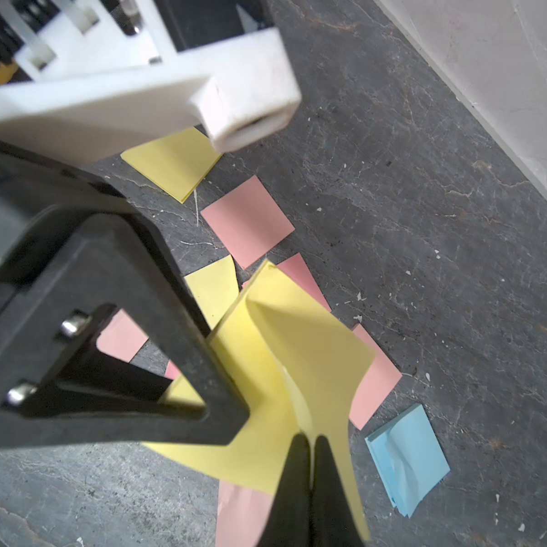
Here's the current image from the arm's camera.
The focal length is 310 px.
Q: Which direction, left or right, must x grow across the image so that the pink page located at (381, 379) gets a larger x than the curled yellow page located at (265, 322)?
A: right
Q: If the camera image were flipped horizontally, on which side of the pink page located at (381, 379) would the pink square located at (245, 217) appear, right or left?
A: right
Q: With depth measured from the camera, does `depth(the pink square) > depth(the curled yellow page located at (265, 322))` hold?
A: yes
